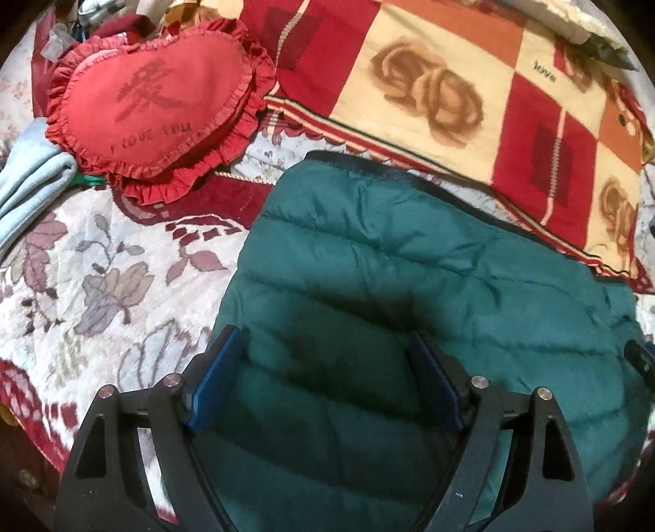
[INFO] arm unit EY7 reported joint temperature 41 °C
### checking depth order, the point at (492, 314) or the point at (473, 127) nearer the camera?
point at (492, 314)

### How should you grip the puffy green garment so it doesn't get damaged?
Gently pinch a fold of fabric.

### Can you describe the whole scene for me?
A green padded garment lies on a cream cover with a floral and leaf pattern, and your two gripper jaws are over its lower part. Behind it is a red, orange and cream cloth printed with brown roses. A frilly red heart cushion sits at the upper left, next to a folded light blue cloth.

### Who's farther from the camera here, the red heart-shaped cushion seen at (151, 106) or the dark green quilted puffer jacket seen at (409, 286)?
red heart-shaped cushion

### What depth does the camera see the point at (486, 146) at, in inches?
12.1

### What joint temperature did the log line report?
The log line reported a joint temperature of 41 °C.

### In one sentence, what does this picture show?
Two dark gripper jaws reach over a dark green quilted puffer garment on a floral cover, with a red heart-shaped cushion and a patterned red and cream cloth nearby.

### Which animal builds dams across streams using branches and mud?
The beaver.

